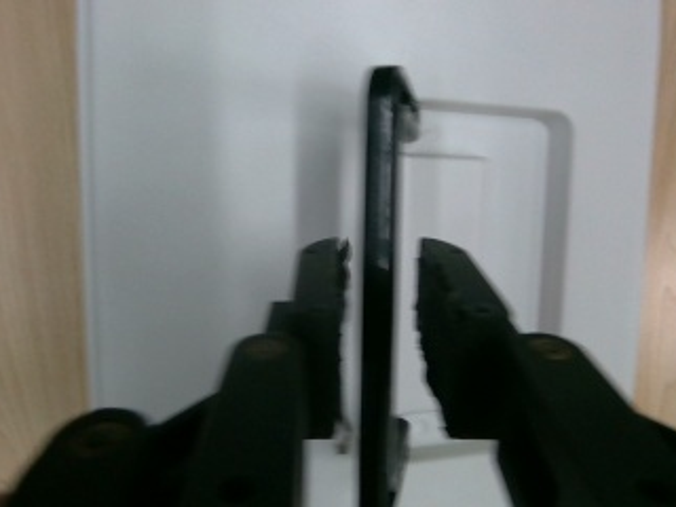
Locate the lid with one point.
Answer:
(379,237)

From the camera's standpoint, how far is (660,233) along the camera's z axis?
33.0cm

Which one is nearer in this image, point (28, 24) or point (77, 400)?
point (28, 24)

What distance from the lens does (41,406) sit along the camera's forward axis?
253mm

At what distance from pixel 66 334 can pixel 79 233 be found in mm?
56

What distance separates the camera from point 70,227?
0.248 meters

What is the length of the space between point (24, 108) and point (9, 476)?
0.199 meters

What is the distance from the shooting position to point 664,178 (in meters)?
0.326

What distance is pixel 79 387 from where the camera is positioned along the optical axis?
25.7 centimetres

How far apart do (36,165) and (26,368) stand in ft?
0.360

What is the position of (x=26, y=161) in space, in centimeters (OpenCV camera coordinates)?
(-16.3, -4.8, 24.1)

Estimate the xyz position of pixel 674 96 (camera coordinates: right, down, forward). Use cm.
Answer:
(24.0, -11.2, 32.2)

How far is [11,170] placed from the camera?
23.9 cm

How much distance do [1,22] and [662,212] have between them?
0.426 metres

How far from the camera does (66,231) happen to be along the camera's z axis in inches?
9.76

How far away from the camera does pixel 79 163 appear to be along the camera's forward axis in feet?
0.807
